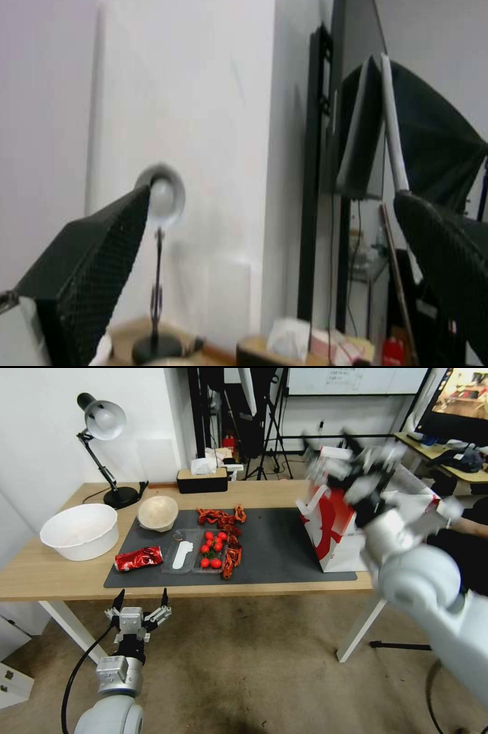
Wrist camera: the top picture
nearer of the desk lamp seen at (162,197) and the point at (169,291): the desk lamp seen at (162,197)
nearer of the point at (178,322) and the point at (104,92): the point at (178,322)
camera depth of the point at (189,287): 100.9 cm
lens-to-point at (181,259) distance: 103.3 cm
